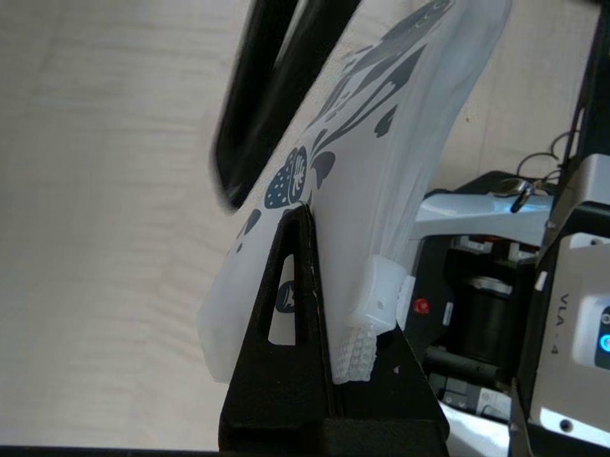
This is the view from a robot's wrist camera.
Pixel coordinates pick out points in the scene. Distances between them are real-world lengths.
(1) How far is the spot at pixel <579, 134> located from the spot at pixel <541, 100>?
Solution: 0.762 metres
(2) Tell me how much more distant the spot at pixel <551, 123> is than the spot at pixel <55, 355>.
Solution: 0.854 metres
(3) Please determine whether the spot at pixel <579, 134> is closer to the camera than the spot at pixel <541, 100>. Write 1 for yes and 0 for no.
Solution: 1
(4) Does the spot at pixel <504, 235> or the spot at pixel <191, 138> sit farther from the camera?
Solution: the spot at pixel <504, 235>
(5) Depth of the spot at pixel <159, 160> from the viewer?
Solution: 0.282 metres
